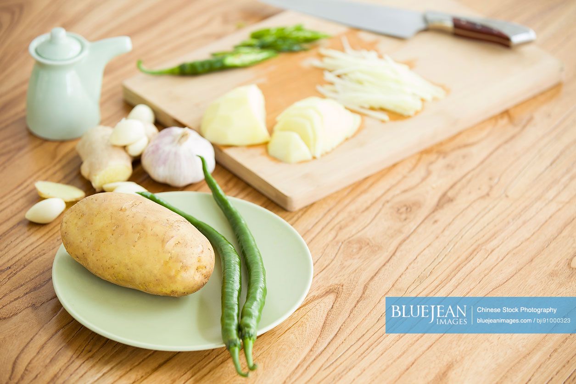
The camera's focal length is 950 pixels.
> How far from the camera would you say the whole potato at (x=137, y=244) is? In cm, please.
68.9 centimeters, roughly.
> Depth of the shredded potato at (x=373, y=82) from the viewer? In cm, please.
Its depth is about 97.2 centimeters.
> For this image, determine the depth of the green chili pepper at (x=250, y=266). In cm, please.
That's 72.4 centimeters.
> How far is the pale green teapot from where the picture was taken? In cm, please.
Approximately 87.8 centimeters.
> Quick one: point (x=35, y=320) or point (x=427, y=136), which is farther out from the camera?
Point (x=427, y=136), I'd say.
